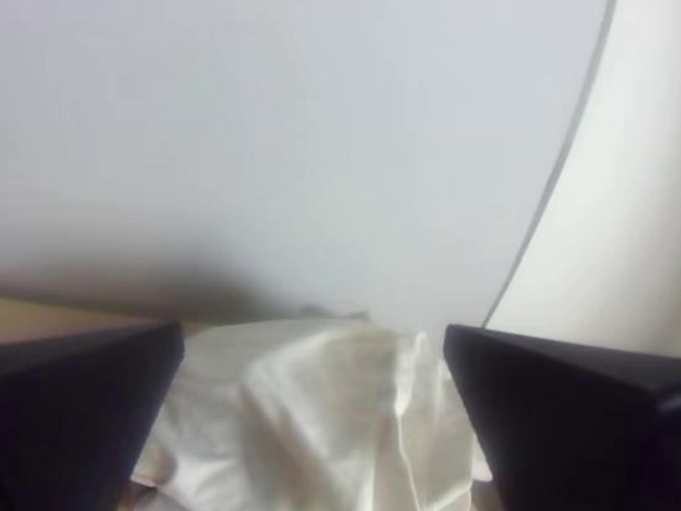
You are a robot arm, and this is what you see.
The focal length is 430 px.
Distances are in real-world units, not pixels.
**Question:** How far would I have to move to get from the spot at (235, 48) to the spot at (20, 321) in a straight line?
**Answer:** 41.5 cm or so.

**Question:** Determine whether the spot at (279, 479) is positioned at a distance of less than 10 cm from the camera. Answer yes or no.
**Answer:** No

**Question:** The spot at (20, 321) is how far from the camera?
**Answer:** The camera is 39.0 cm from the spot at (20, 321).

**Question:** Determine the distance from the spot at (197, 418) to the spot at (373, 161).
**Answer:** ~41.8 cm

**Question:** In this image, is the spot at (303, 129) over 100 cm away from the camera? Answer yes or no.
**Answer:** No

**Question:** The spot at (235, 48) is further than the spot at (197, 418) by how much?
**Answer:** The spot at (235, 48) sits 17.3 cm further back.

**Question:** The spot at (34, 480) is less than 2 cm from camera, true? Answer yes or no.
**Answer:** No

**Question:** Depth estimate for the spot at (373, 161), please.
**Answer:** I'd say 58.0 cm.

